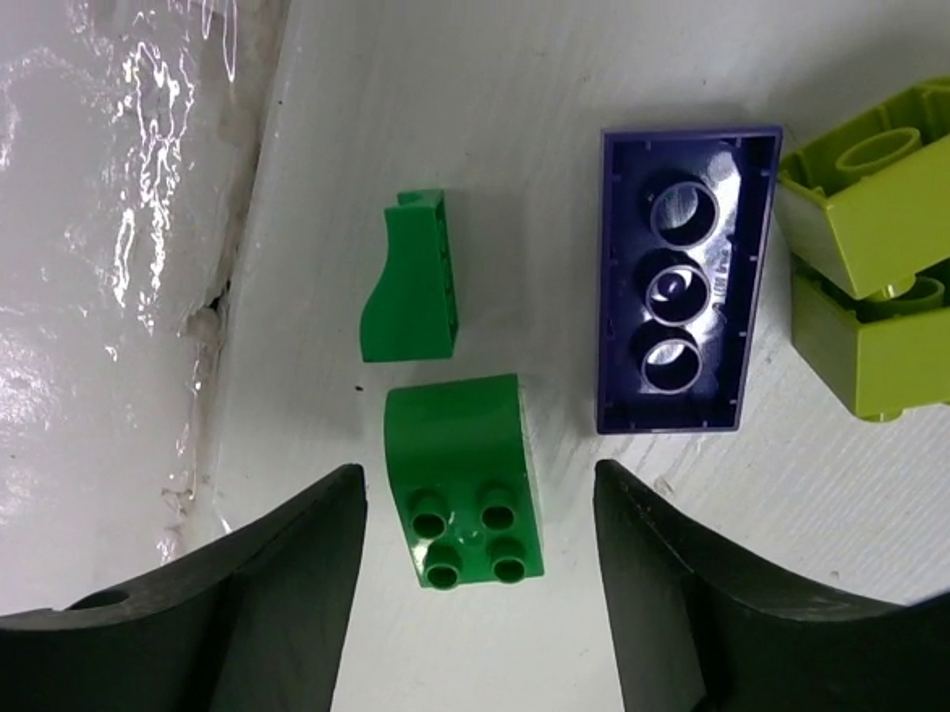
### Seen from the camera, does reaching the purple brick at (687, 194) from its right put the hand between the tiny green lego at (453, 436) and the purple brick at (687, 194)?
No

### A pointer held at the purple brick at (687, 194) should indicate the small green brick at (907, 190). Which way in the image does it aim horizontally, left or right?
Right

### Suppose the gripper picks items starting from the bottom of the frame and working up. Which of the small green brick at (907, 190) or the tiny green lego at (453, 436) does it pick first?
The tiny green lego

### If the small green brick at (907, 190) were knocked directly away from the tiny green lego at (453, 436), would it slide toward the right or left edge of the picture?
Right

